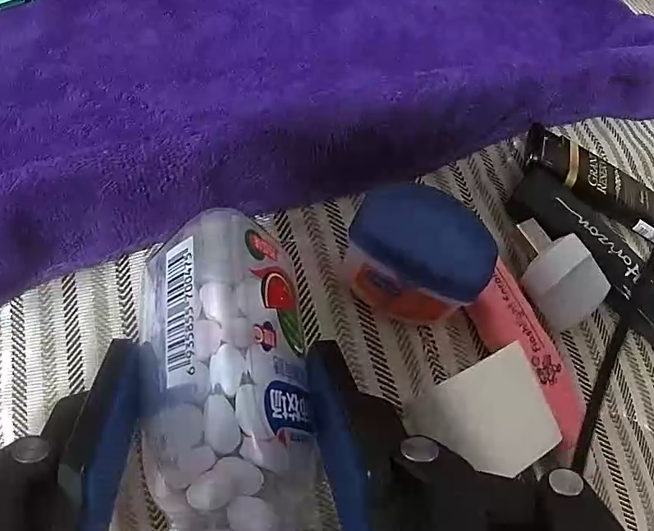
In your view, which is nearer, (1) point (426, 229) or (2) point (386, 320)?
(1) point (426, 229)

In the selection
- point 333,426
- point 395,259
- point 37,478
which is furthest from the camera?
point 395,259

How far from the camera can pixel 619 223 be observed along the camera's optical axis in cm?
17.4

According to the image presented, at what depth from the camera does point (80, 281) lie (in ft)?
0.420

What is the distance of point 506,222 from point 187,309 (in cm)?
11.3

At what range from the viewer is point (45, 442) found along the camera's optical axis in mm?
71

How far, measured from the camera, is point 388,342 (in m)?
0.137

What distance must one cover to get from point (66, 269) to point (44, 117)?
6.0cm

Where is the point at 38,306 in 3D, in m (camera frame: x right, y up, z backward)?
(-0.078, -0.013, -0.122)

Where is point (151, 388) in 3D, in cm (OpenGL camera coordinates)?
(-3.5, -2.6, -9.6)

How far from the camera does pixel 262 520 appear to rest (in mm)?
84

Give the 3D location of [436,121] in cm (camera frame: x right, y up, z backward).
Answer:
(3.3, 4.1, -14.0)

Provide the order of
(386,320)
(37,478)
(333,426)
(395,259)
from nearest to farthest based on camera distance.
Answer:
(37,478) → (333,426) → (395,259) → (386,320)

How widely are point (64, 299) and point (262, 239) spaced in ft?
0.205

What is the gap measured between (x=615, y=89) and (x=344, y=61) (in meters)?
0.118

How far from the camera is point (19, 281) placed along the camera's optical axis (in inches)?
4.46

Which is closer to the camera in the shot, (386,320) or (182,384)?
(182,384)

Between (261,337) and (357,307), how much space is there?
4.8 centimetres

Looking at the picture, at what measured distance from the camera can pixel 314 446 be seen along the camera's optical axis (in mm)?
98

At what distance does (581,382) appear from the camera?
0.141 meters

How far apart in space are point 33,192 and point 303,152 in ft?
0.219

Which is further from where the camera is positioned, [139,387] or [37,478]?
[139,387]

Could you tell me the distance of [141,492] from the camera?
0.107 meters
